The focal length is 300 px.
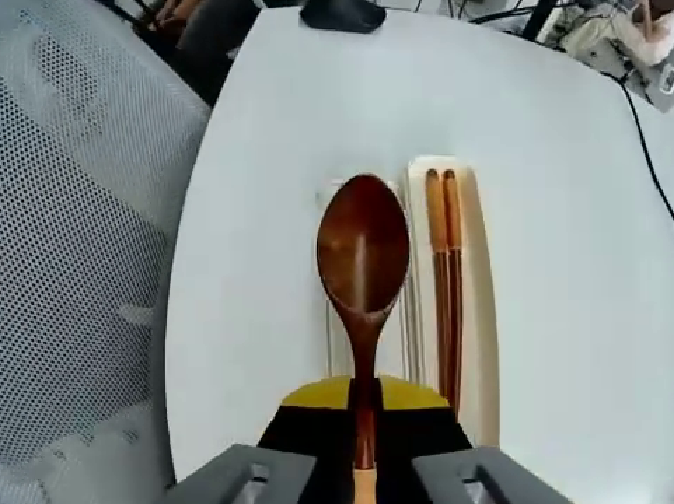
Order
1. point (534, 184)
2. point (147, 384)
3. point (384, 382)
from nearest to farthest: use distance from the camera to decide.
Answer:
1. point (384, 382)
2. point (147, 384)
3. point (534, 184)

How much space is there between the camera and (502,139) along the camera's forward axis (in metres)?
0.23

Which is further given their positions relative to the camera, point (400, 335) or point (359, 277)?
point (400, 335)

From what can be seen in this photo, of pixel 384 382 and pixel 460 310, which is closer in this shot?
pixel 384 382

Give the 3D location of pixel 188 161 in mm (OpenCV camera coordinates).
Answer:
(-135, -80, 235)

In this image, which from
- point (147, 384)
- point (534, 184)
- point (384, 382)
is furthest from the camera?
point (534, 184)

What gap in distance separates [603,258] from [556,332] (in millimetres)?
97

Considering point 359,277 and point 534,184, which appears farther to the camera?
point 534,184

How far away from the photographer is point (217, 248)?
0.20 meters

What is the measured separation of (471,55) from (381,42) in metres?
0.11

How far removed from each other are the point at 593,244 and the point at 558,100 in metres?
0.19

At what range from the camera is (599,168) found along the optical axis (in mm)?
221

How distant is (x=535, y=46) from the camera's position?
0.28 m

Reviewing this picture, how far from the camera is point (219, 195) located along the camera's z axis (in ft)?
0.69

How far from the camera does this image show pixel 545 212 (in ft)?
0.68

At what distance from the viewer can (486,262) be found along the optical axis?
0.569 feet

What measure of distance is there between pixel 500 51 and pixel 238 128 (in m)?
0.33

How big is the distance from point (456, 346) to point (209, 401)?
169 millimetres

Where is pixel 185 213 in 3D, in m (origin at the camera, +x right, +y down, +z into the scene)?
(-0.118, -0.029, 0.207)

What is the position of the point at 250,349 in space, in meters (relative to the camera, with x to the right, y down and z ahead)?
(-0.057, 0.063, 0.181)

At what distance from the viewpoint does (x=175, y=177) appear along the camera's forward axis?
0.736 feet

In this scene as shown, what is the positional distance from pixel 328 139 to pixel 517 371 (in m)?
0.23

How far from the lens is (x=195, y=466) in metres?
0.15
